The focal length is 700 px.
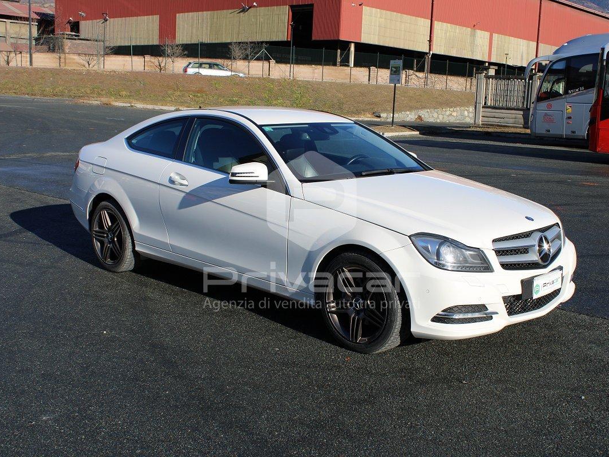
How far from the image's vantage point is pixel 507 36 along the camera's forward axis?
7092 cm

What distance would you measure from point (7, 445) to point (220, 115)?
124 inches

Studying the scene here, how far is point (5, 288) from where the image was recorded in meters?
5.97

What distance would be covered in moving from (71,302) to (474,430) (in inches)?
136

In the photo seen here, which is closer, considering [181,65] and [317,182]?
[317,182]

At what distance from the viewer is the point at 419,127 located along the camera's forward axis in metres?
31.6

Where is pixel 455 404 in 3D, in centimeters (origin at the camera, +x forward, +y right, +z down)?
(391, 84, 98)

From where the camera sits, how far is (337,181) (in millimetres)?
5096

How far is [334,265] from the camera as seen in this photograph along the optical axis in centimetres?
463

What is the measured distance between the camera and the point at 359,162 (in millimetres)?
5613

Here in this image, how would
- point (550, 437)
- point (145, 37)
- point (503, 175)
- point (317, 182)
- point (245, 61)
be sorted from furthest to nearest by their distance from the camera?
point (145, 37) → point (245, 61) → point (503, 175) → point (317, 182) → point (550, 437)

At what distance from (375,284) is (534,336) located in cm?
134

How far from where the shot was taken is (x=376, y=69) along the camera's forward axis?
5541 cm

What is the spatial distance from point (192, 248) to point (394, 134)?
22.3 metres

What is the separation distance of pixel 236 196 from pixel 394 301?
1.56 metres

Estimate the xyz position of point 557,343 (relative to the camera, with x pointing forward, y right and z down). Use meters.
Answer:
(4.82, 1.74, 0.79)

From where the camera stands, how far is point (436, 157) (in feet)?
57.5

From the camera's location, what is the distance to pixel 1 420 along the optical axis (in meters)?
3.69

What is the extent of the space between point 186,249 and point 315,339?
1.41 metres

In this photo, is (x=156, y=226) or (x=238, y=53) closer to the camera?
(x=156, y=226)

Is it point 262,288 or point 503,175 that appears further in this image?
point 503,175

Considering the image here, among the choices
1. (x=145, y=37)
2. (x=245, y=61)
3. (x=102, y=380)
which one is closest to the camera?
(x=102, y=380)

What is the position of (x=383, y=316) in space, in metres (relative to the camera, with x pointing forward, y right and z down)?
(4.46, 0.50, 0.56)
